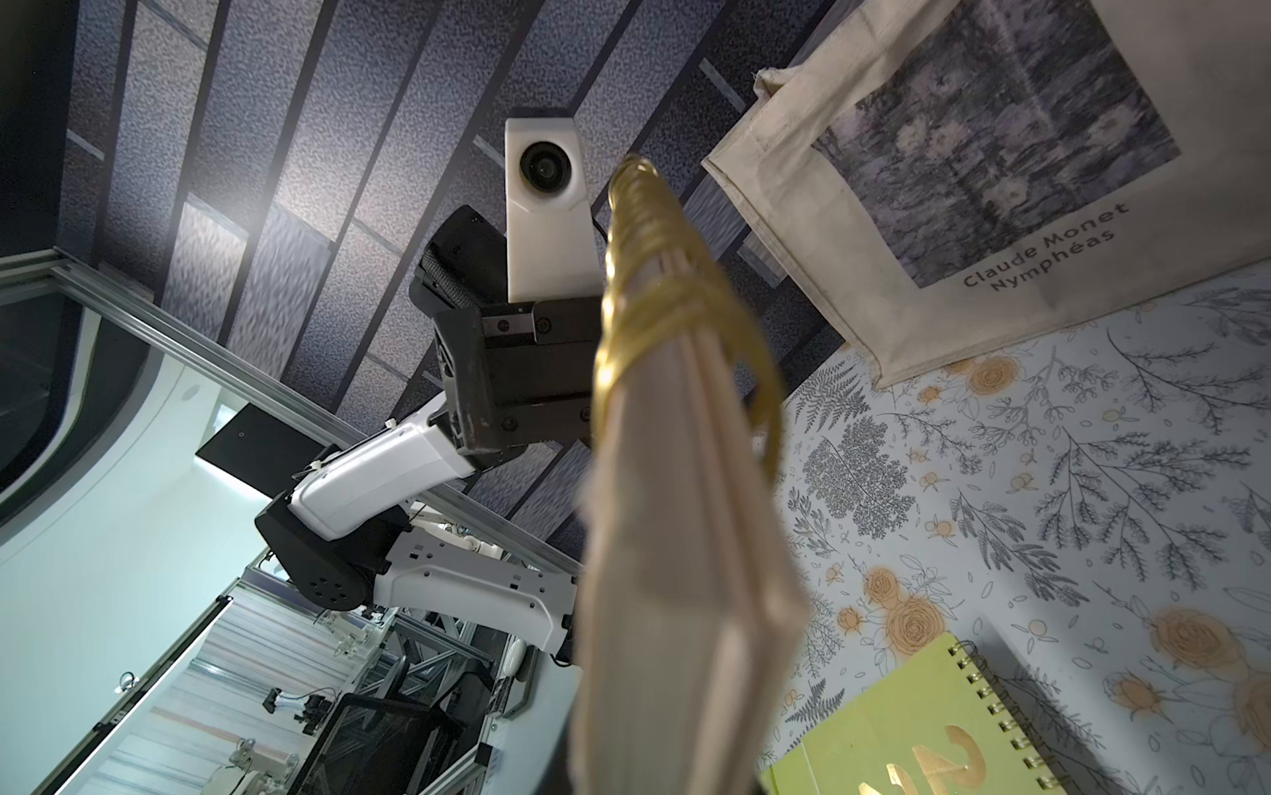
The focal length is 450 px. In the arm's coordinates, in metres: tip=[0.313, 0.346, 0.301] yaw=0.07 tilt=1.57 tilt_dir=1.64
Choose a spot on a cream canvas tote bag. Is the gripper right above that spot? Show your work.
Cream canvas tote bag: pixel (852, 275)
Going straight down, the gripper lands: below the image
Offset right in the image ≈ 0.131 m
Offset up in the image ≈ 0.390 m
Image right, in the arm's axes = (cos(yaw), sin(yaw)) = (cos(0.07), sin(0.07)) = (0.998, 0.070)
Image up, in the arm's axes = (-sin(yaw), cos(yaw)) = (-0.070, 0.998)
Move = offset right × image right + offset up × image up = 0.131 × (0.998, 0.070) + 0.390 × (-0.070, 0.998) = (0.103, 0.398) m
Target = tip + move = (0.313, 0.346) + (0.103, 0.398) = (0.416, 0.744) m
Length of the move = √(0.103² + 0.398²) = 0.411 m
Lined up (within 0.02 m)? 0.411 ≥ 0.02, so no
